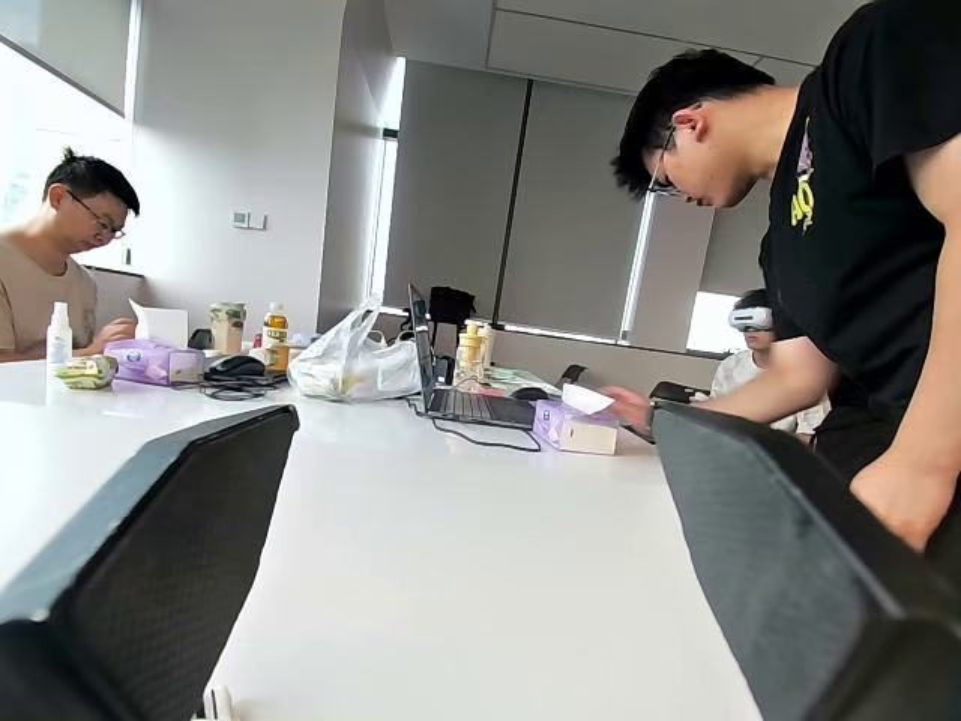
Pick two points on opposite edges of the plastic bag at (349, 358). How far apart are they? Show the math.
True size ≈ 16.3 cm
Edges: (328, 332), (381, 397)
Size in the image = √((381 - 328)² + (397 - 332)²) = 84 px
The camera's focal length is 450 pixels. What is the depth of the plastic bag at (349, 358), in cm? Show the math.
Depth = focal length × true size / size in the image = 450 × 16.3 / 84 = 87.3 cm
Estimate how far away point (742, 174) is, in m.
0.762
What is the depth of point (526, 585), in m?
0.326
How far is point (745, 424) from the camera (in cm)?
7.4
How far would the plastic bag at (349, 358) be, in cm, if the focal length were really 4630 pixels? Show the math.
Depth = focal length × true size / size in the image = 4630 × 16.3 / 84 = 898.4 cm
